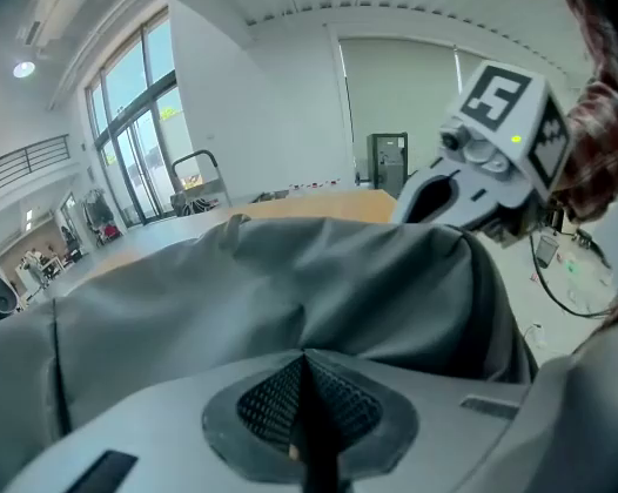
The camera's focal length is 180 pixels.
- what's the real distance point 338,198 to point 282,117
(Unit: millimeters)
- about 2363 mm
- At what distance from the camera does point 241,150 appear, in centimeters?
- about 244.6 cm
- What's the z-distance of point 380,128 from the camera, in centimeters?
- about 227.5 cm
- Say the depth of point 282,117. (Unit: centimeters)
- about 219.5 cm
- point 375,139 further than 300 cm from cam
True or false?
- false
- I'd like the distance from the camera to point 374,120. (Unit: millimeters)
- about 2231 mm
